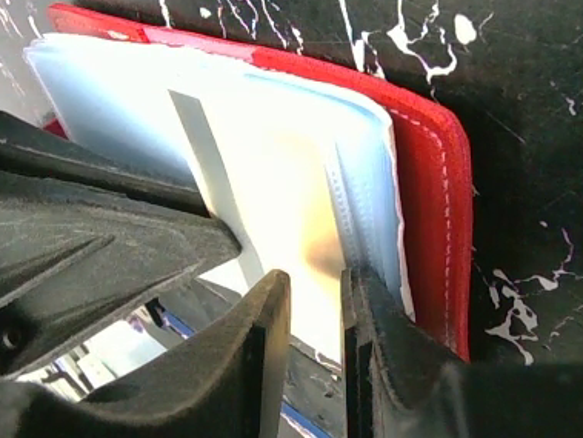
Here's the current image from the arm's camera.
I want to know how far the surface at <519, 358> is from the camera. [cm]
Answer:
13.4 cm.
I want to know how far the surface at <563, 338> is from the camera. [cm]
Answer:
11.8 cm.
I want to know how far the surface at <54, 414> is from the camera. [cm]
Answer:
3.7 cm.
I want to know how far the surface at <311, 369> is from the camera. [cm]
Answer:
24.9 cm.
I want to know how far the surface at <569, 0> is from the camera. [cm]
Answer:
7.7 cm.
I want to know how far the surface at <463, 151> is from the camera. [cm]
Answer:
10.5 cm.
The surface at <73, 326> — depth (cm)?
Answer:
18.9 cm.
